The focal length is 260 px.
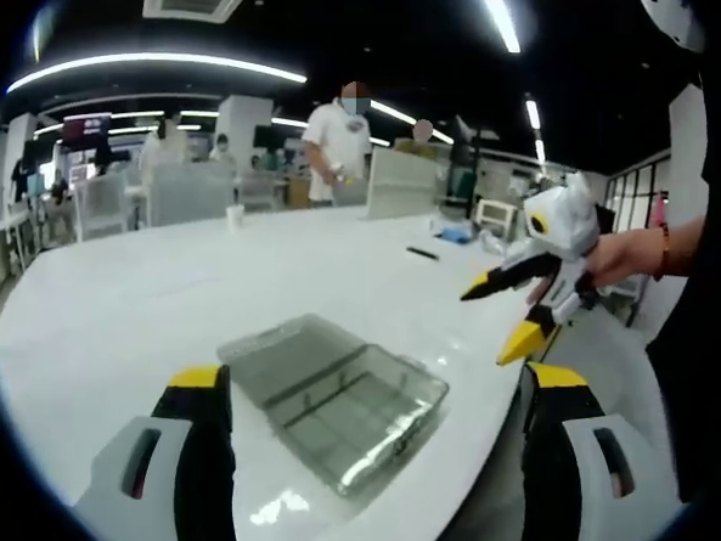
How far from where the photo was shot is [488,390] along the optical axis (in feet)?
0.982

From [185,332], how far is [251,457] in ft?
0.789

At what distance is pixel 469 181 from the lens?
1.924m

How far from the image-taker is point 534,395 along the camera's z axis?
7.3 centimetres

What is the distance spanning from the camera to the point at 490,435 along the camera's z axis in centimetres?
22.8

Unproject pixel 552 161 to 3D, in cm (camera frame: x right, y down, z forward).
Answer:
(457.9, -257.9, 451.0)

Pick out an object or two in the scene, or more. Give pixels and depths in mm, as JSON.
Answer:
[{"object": "paper cup", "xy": [232, 215], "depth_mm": 865}]

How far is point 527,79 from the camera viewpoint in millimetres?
2366

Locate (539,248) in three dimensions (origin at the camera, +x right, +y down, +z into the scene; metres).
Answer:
(0.214, -0.024, 0.257)

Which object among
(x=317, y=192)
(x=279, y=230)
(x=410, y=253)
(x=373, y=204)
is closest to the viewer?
(x=410, y=253)

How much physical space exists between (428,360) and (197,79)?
5600 mm

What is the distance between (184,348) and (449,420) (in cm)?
37.1

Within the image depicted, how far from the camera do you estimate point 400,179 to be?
1.348m

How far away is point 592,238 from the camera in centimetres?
18.5

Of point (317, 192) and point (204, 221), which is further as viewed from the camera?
point (317, 192)

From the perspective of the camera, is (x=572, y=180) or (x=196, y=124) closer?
(x=572, y=180)

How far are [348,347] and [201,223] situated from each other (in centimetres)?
91.2

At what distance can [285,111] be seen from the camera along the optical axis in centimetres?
462.9
